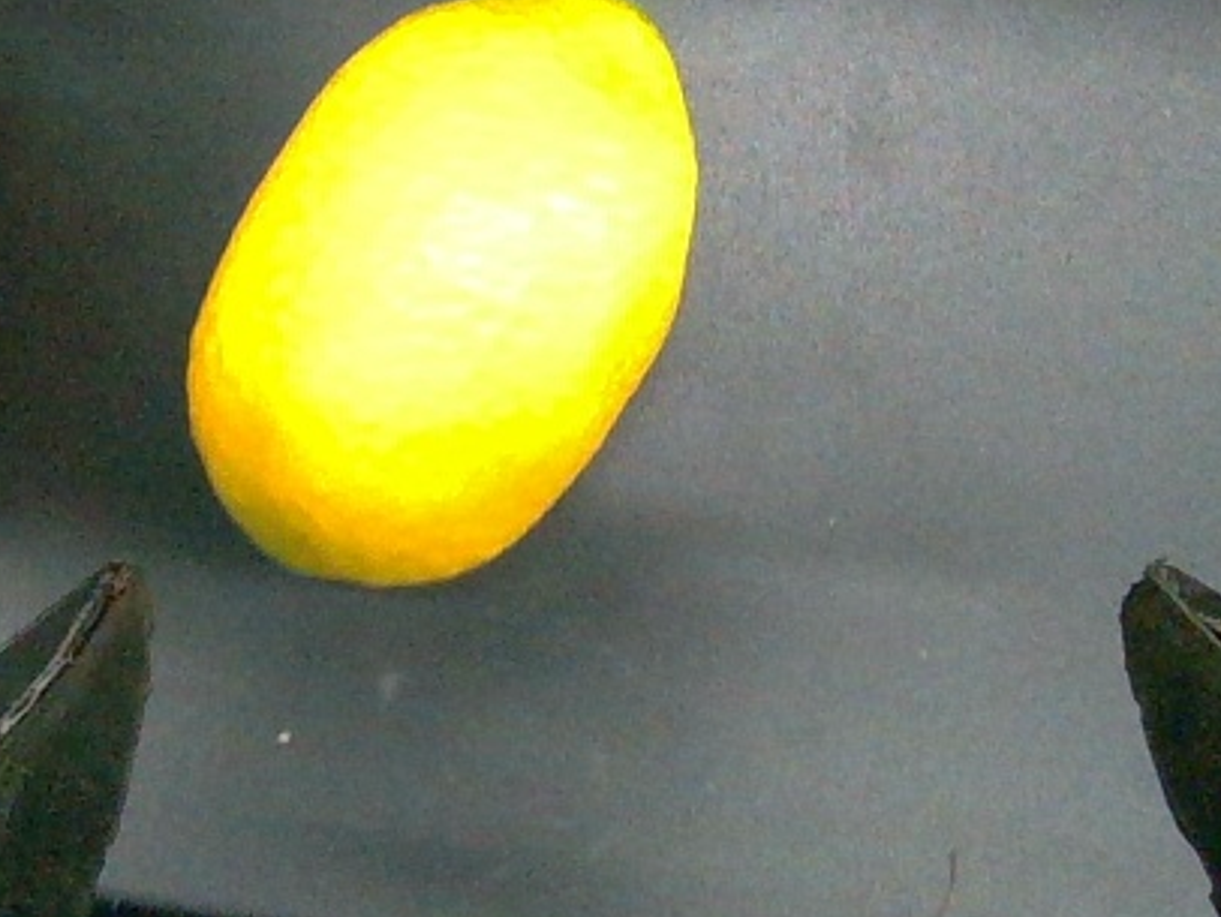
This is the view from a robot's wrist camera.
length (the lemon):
82 mm
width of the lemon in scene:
51 mm
